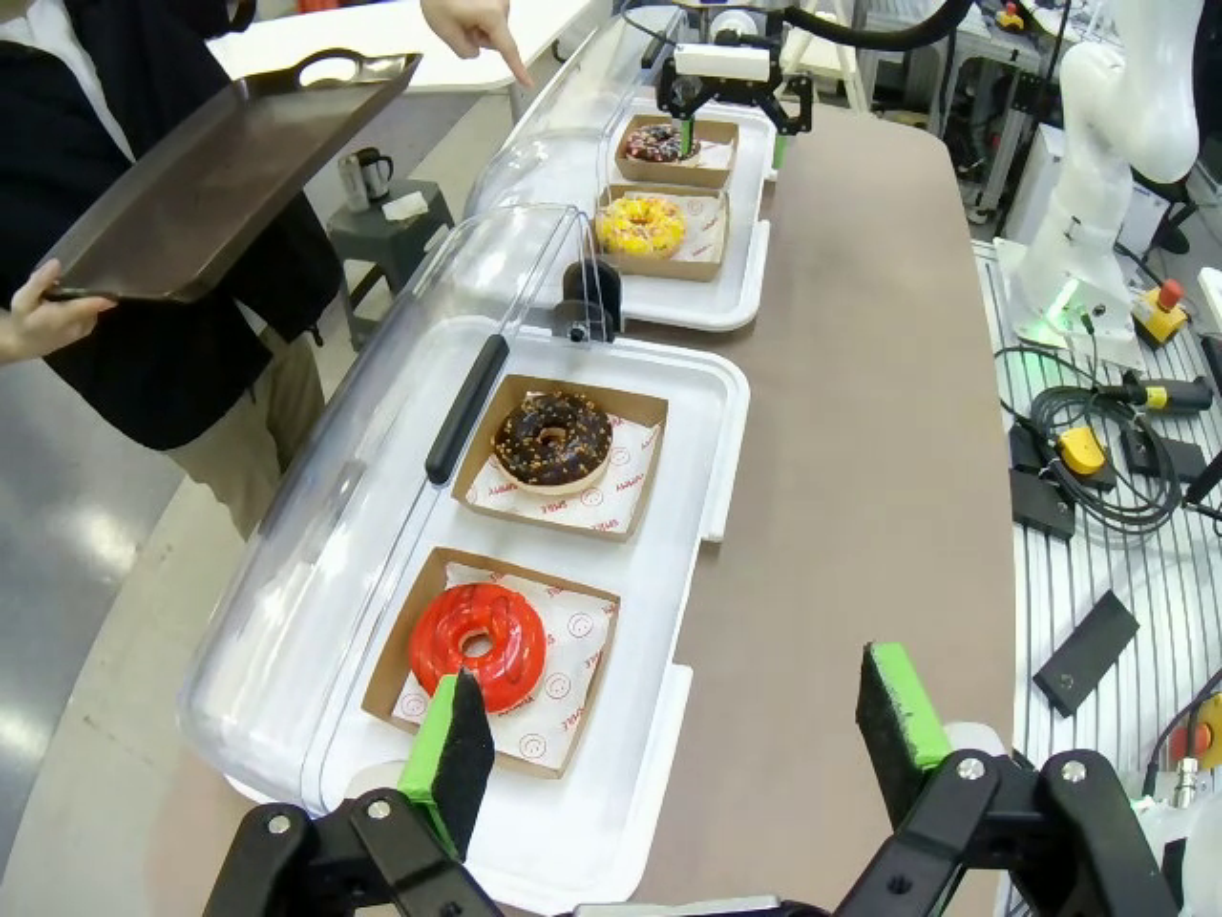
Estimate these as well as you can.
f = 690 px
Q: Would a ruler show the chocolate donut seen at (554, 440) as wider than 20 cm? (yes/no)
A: no
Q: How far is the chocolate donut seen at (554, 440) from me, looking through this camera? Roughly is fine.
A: I'd estimate 54 cm.
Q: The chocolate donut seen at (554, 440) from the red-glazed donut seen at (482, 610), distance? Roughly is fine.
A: About 15 cm, straight-line.
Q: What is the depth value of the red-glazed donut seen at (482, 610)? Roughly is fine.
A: Maybe 45 cm.
